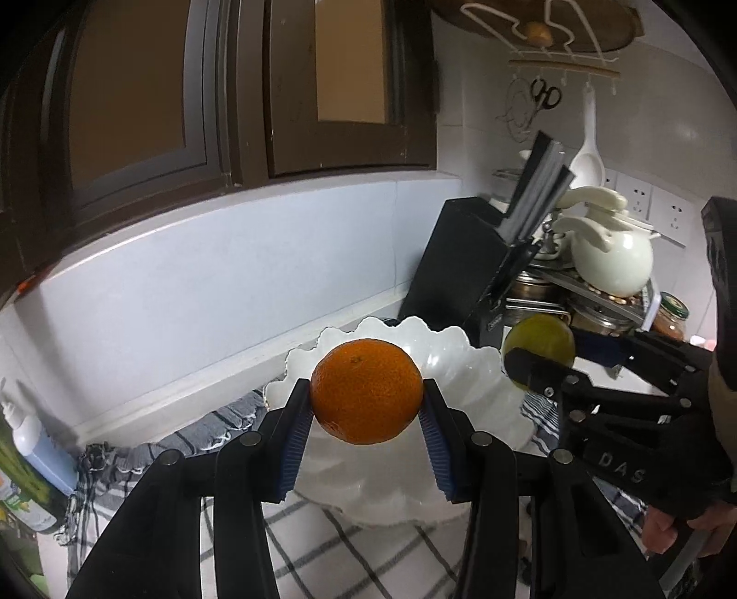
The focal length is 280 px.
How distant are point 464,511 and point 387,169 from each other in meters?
0.499

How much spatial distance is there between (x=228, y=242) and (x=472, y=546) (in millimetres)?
329

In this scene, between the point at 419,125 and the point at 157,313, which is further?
the point at 419,125

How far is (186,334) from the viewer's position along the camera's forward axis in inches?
11.55

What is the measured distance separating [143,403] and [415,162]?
607 millimetres

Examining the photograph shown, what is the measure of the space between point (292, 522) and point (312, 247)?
327 millimetres

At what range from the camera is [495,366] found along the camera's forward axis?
320 millimetres

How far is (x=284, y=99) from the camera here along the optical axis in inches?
11.64

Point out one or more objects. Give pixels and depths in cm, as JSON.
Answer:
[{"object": "green citrus fruit", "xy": [546, 337], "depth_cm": 13.5}, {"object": "white scalloped bowl", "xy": [470, 369], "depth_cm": 34.5}, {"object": "checked cloth", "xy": [323, 553], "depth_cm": 19.0}]

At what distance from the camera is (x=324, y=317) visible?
1.401ft

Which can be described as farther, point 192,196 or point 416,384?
point 192,196

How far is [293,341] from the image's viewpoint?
394mm

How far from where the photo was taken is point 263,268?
13.00 inches

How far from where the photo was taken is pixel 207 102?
11.29 inches

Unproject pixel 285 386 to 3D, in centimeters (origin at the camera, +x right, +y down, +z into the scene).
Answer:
(-9.1, 8.3, 30.5)

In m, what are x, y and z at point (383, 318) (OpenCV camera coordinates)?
(0.030, 0.008, 0.475)

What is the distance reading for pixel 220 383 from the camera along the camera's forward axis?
1.087 ft

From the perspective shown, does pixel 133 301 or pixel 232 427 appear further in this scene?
pixel 232 427
